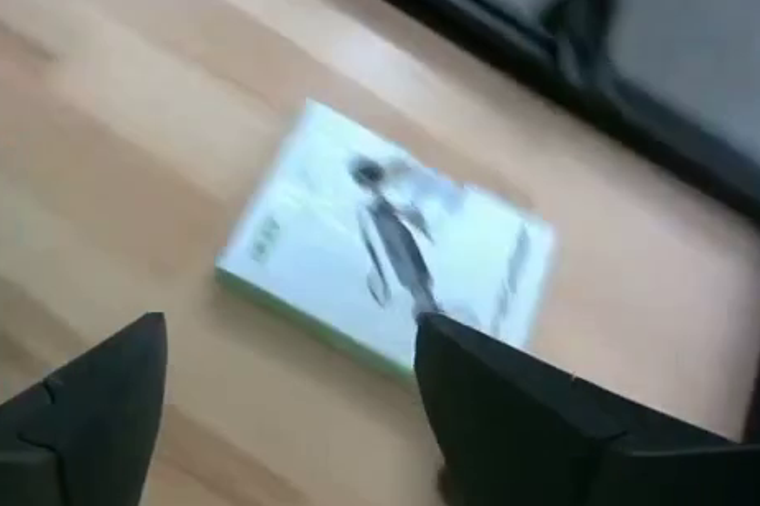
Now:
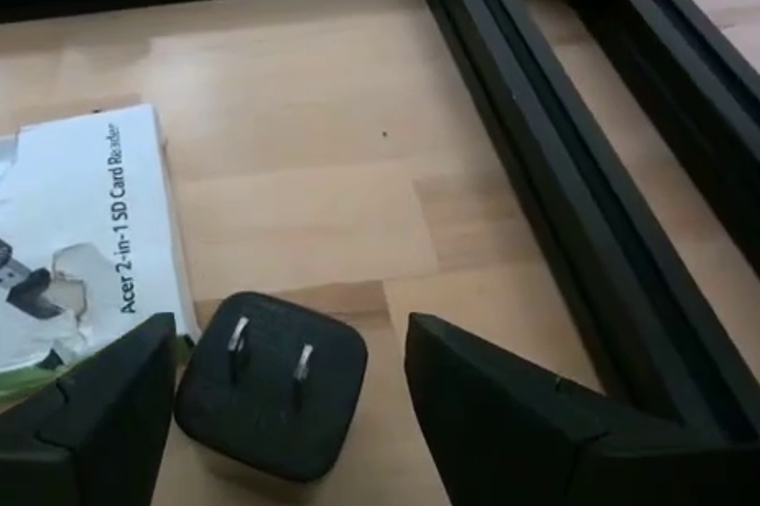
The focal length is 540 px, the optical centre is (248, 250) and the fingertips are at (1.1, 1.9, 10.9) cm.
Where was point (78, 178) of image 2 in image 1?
[487, 254]
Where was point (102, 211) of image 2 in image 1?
[492, 293]
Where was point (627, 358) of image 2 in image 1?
out of view
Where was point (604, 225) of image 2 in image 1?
out of view
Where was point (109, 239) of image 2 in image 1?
[488, 319]
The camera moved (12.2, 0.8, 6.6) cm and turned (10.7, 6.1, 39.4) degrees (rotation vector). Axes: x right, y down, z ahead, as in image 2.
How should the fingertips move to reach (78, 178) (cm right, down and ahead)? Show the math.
Same point in image 1: (487, 254)
Lens distortion: small
With the camera's turn undone = (487, 254) rotated by (-10.7, -6.1, -39.4) degrees = (407, 218)
Disparity in x = 407 - 78 = 329 px
Pixels from centre = 407 - 248 = 159 px
Depth = (focal length × move right - pixels from centre × move ahead) / disparity = (540 × 12.2 - 159 × 6.6) / 329 = (6588 - 1049.4) / 329 = 5538.6 / 329 = 16.8 cm
Right of the camera = (x - centre x) × depth / focal length = (78 - 248) × 16.8 / 540 = -5.3 cm
Down from the camera = (y - centre y) × depth / focal length = (178 - 250) × 16.8 / 540 = -2.2 cm
Offset = (right, down, depth) - fingertips = (-5.3, -2.2, 16.8) - (1.1, 1.9, 10.9) = (-6.4, -4.1, 5.9) cm
Between the fingers? no
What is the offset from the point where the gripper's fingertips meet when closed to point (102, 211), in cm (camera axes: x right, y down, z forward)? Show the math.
Same point in image 1: (492, 293)
Lens distortion: small
With the camera's turn undone = (492, 293) rotated by (-10.7, -6.1, -39.4) degrees = (436, 243)
Disparity in x = 436 - 102 = 334 px
Pixels from centre = 436 - 248 = 188 px
Depth = (focal length × move right - pixels from centre × move ahead) / disparity = (540 × 12.2 - 188 × 6.6) / 334 = (6588 - 1240.8) / 334 = 5347.2 / 334 = 16.0 cm
Right of the camera = (x - centre x) × depth / focal length = (102 - 248) × 16.0 / 540 = -4.3 cm
Down from the camera = (y - centre y) × depth / focal length = (211 - 250) × 16.0 / 540 = -1.2 cm
Offset = (right, down, depth) - fingertips = (-4.3, -1.2, 16.0) - (1.1, 1.9, 10.9) = (-5.4, -3.1, 5.1) cm
Between the fingers? no
